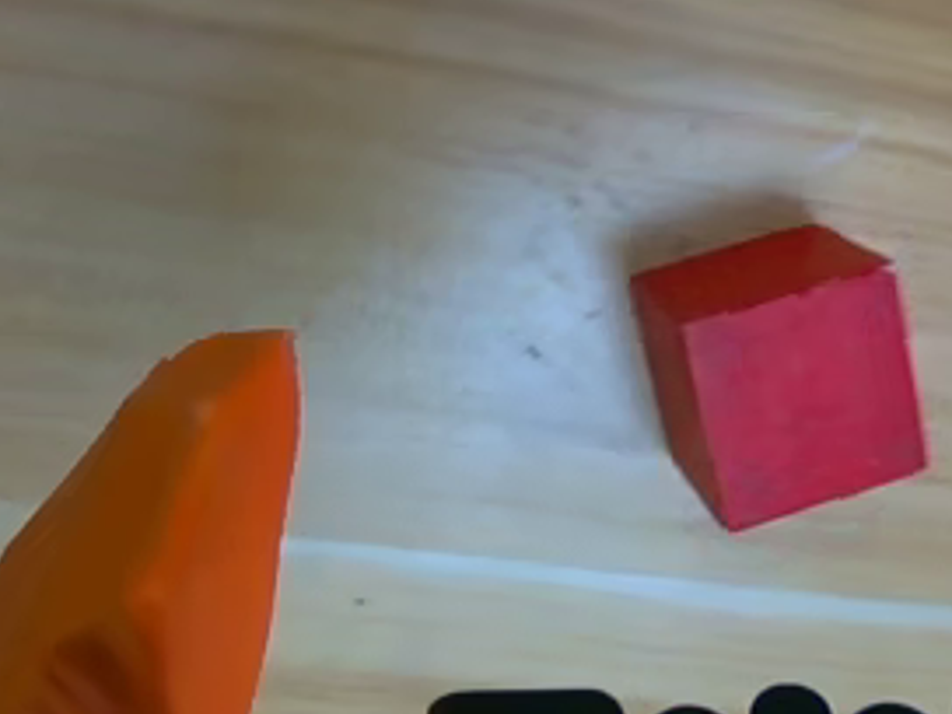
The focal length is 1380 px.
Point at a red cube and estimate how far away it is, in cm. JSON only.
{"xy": [775, 337], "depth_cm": 23.7}
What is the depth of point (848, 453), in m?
0.245
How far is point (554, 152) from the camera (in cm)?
26.3
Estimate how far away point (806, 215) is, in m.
0.276
